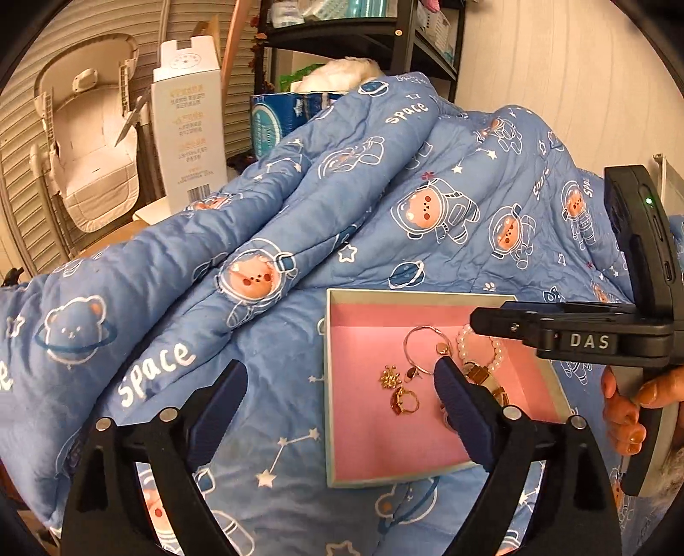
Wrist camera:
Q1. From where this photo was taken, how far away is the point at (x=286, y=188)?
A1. Approximately 0.286 meters.

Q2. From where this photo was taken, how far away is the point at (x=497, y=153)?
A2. Approximately 0.257 meters.

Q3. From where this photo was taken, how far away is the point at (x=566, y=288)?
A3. Approximately 0.321 meters.

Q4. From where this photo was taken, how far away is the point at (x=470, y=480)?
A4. Approximately 0.141 meters.

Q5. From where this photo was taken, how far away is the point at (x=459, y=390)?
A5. Approximately 0.085 meters.

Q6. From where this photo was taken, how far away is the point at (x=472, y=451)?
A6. Approximately 0.065 meters.

